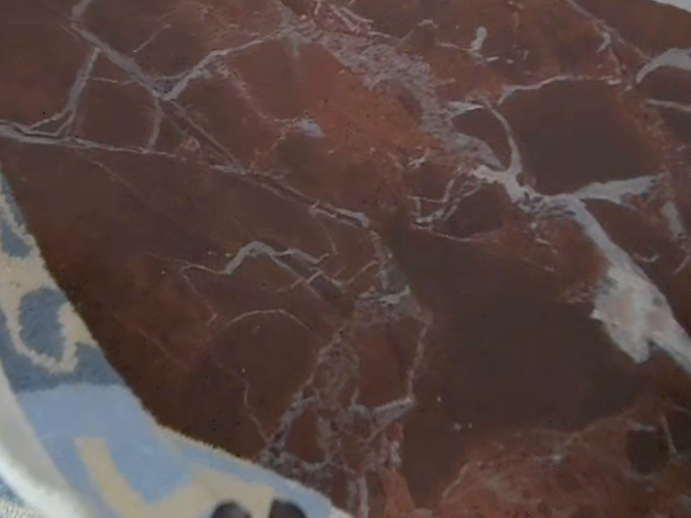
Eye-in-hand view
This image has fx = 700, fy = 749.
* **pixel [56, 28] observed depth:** 9 in
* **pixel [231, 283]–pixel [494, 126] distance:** 4 in
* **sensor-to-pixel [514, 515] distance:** 8 in
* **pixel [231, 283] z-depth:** 8 in
